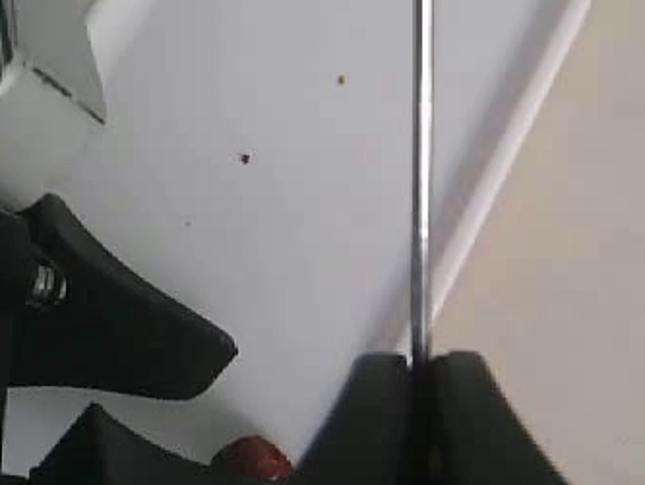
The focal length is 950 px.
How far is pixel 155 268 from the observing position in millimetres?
334

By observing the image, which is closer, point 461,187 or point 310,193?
point 461,187

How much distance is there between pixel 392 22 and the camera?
0.329 metres

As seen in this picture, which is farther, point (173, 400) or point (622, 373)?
point (173, 400)

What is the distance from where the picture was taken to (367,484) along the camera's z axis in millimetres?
88

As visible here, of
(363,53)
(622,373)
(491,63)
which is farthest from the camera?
(363,53)

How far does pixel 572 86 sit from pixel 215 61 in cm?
13.7

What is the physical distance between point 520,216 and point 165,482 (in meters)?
0.140

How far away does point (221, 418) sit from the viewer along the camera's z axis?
0.994 ft

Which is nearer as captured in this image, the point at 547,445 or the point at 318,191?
the point at 547,445

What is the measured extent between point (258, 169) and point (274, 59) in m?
0.044

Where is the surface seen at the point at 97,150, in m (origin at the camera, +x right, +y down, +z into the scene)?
(-0.084, -0.035, 0.367)

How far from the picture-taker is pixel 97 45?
382 millimetres

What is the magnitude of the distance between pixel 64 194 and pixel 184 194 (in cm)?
5.3

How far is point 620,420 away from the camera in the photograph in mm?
252

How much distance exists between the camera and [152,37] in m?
0.377

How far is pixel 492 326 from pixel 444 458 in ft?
0.615

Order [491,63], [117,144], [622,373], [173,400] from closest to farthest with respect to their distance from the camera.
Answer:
1. [622,373]
2. [173,400]
3. [491,63]
4. [117,144]

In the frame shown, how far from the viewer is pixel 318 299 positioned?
0.302 metres

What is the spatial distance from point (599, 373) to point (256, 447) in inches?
3.77

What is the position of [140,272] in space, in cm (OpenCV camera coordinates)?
(-6.2, 1.0, 33.7)

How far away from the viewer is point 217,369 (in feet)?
0.938

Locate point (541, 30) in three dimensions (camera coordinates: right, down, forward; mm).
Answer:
(71, -69, 300)
